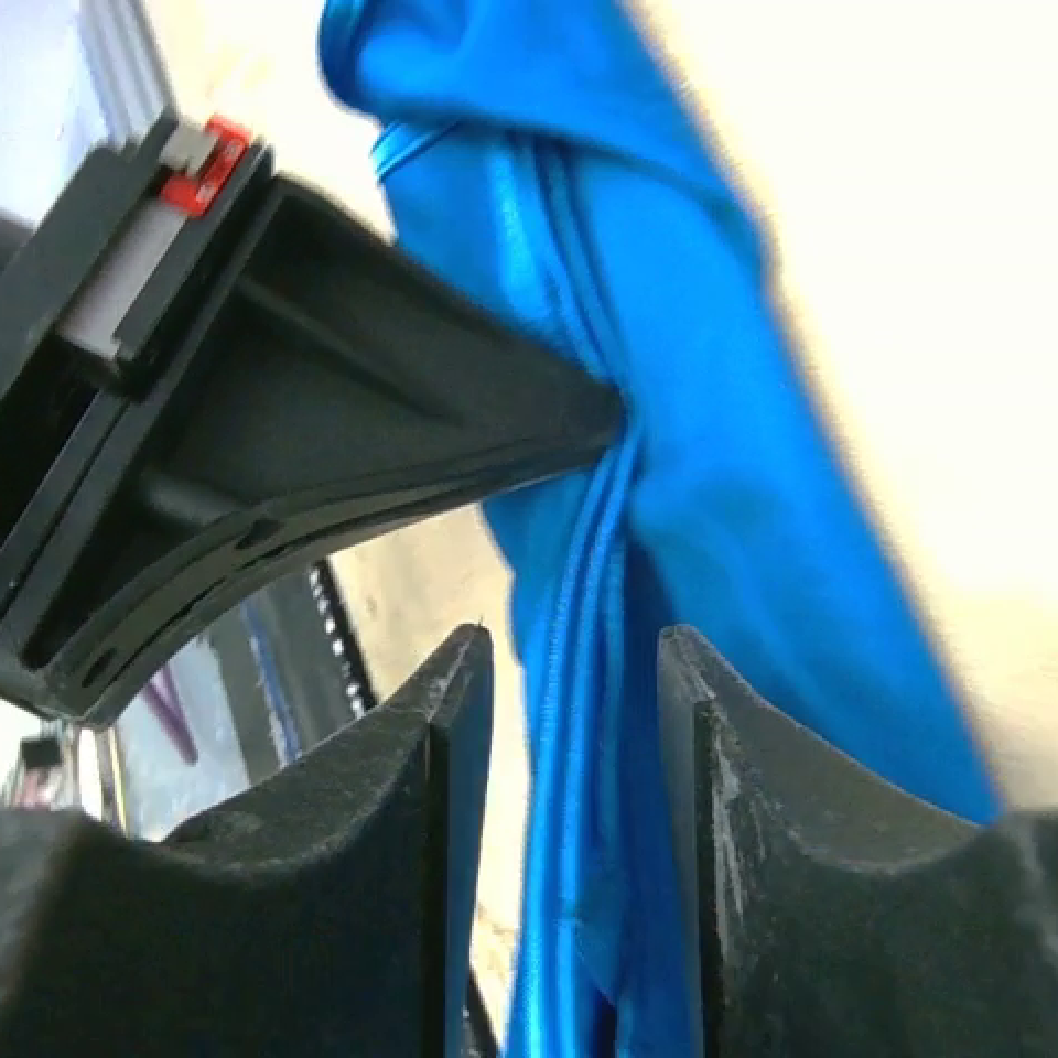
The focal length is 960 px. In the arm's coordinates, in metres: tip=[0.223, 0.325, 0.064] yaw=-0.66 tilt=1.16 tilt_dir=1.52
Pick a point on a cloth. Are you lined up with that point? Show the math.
Cloth: at (563, 203)
Spot straight below the gripper: (751, 622)
Error right in the picture ~ -0.047 m
Error up in the picture ~ 0.085 m
Picture right, in the arm's axes = (cos(yaw), sin(yaw)) = (cos(-0.66), sin(-0.66)) = (0.790, -0.613)
Picture up, in the arm's axes = (-sin(yaw), cos(yaw)) = (0.613, 0.790)
Move = error right * picture right + error up * picture up = -0.047 * (0.790, -0.613) + 0.085 * (0.613, 0.790) = (0.015, 0.096) m
New position = tip + move = (0.223, 0.325) + (0.015, 0.096) = (0.238, 0.421) m
Length of the move = sqrt(0.015**2 + 0.096**2) = 0.097 m
Lined up (within 0.02 m)? 0.097 >= 0.02, so no
